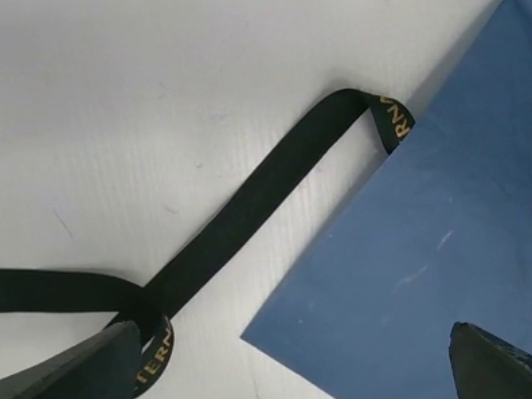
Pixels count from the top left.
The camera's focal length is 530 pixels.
Query: The black ribbon located at column 242, row 214 — how far ahead of the fingertips along the approach axis? Answer in a sentence.
Result: The forward offset of the black ribbon located at column 242, row 214 from the gripper's fingertips along the tool axis is 0.137 m.
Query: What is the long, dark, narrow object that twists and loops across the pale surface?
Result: It is a flat fabric strap, like a ribbon or lanyard.
Query: The black ribbon located at column 242, row 214 sideways from the fingers: how far? Answer in a sentence.
Result: The horizontal offset in the image from the tool tip to the black ribbon located at column 242, row 214 is 0.031 m left.
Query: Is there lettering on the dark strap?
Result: Yes, there is.
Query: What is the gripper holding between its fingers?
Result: Nothing
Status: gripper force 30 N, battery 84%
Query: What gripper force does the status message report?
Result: 30 N
